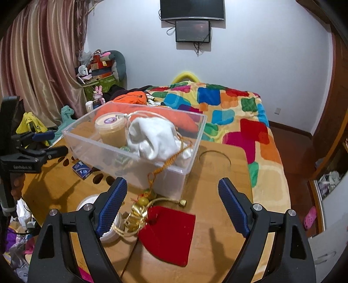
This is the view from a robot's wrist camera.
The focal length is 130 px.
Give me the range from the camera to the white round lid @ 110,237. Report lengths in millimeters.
120 mm
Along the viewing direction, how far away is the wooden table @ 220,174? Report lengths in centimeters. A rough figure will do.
24 cm
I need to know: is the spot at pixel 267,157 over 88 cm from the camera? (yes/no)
no
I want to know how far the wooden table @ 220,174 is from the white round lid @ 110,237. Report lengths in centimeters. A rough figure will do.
21 cm
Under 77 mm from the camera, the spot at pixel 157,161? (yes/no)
no
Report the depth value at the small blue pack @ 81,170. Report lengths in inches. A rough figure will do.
9 in
